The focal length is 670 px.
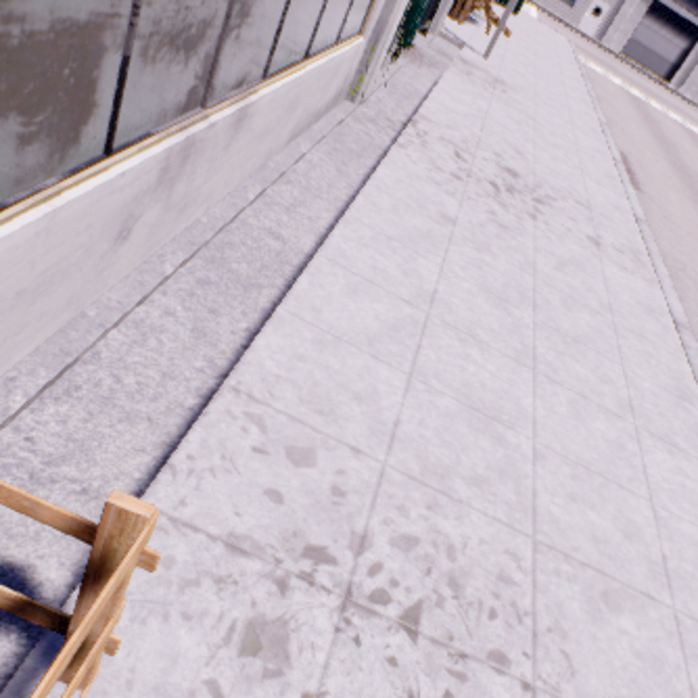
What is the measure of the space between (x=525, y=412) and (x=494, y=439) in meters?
0.73

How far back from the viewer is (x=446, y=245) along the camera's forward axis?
848cm

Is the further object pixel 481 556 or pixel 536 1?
pixel 536 1

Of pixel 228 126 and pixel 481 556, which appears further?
pixel 228 126

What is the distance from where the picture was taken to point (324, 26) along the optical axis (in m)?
8.50

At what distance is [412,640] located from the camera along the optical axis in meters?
3.58

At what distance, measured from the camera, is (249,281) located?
20.2 ft

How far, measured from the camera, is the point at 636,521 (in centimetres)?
547

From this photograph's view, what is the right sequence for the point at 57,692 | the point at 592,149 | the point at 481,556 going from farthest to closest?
the point at 592,149 > the point at 481,556 > the point at 57,692

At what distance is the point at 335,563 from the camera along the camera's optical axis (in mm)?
3805

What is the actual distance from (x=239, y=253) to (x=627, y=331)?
214 inches

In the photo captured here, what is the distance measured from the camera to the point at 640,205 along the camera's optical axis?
54.8 feet

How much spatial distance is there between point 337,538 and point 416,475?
0.99 meters

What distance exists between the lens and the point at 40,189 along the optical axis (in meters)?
3.77

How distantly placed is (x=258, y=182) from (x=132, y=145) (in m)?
3.12

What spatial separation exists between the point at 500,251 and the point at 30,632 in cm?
755

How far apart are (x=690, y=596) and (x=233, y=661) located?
3.81 meters

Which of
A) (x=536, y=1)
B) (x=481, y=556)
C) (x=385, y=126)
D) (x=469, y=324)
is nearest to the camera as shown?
(x=481, y=556)

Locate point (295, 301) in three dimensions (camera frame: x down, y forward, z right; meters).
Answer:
(-0.37, 5.92, -0.45)

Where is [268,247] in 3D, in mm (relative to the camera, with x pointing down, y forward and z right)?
(-938, 6795, -769)

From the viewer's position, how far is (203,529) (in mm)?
3628

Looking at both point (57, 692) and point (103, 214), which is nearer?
point (57, 692)

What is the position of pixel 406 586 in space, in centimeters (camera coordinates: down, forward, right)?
(145, 388, 35)
